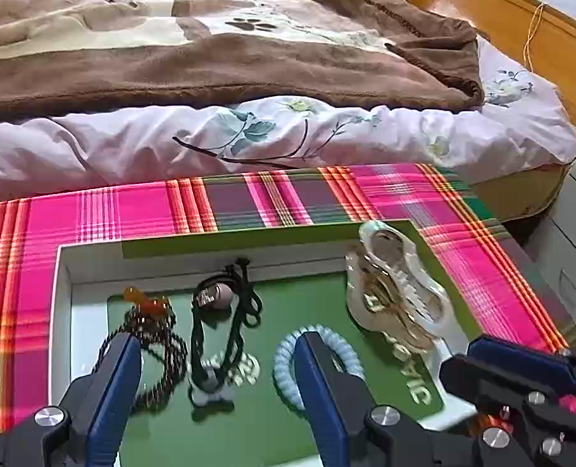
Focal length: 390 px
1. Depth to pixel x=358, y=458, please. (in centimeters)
about 6.7cm
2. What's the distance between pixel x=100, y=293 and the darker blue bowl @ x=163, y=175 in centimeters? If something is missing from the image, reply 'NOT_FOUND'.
NOT_FOUND
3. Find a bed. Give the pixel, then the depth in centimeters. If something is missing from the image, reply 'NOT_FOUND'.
x=162, y=83, 54.2cm
